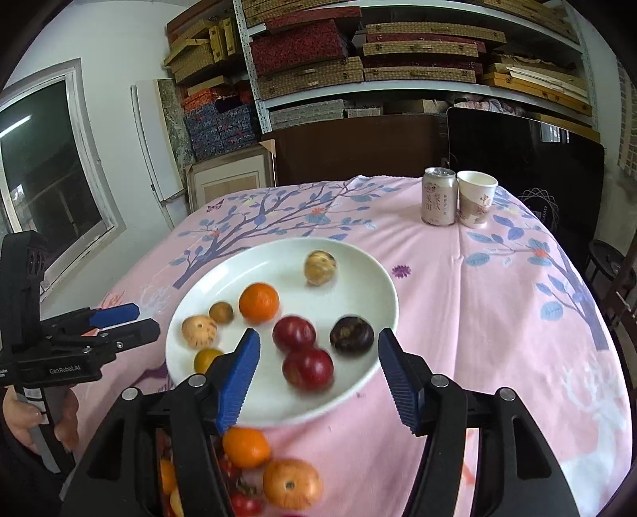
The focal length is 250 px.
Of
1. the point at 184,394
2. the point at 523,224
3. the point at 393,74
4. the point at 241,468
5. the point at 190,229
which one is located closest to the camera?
the point at 184,394

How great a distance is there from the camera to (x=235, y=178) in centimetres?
125.9

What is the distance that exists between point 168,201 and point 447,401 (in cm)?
168.1

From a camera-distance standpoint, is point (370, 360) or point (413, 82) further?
point (413, 82)

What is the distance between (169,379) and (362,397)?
218mm

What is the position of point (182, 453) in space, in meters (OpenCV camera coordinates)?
(-0.035, 0.047, 0.042)

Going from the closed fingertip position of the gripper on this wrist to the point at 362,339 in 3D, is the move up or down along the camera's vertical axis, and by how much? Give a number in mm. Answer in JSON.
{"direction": "down", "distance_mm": 23}

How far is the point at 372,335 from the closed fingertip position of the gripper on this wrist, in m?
0.095

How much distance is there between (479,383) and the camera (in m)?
0.163

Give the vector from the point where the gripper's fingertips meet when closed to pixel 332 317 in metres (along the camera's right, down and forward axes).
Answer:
(0.012, 0.014, 0.132)

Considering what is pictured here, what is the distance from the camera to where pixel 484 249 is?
0.301 metres

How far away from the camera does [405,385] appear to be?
0.078m

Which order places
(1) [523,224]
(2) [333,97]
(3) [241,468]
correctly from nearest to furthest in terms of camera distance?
1. (3) [241,468]
2. (1) [523,224]
3. (2) [333,97]

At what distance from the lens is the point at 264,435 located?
0.171 metres

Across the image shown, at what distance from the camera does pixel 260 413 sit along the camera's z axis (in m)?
0.178

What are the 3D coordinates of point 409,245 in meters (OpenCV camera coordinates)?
(0.135, -0.038, 0.352)

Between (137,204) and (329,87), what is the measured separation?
48.25 inches

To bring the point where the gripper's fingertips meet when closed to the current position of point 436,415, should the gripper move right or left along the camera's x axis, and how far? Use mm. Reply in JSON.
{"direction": "right", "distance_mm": 35}

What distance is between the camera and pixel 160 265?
44.0 centimetres

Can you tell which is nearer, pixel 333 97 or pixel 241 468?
pixel 241 468

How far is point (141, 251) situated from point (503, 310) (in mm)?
1584

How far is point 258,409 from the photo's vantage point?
0.183 m

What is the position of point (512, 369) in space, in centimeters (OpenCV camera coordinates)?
(17.5, 9.0, 15.9)

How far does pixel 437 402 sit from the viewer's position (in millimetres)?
66

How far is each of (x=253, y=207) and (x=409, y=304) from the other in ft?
1.512

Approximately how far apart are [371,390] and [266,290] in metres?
0.146

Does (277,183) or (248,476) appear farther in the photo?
(277,183)
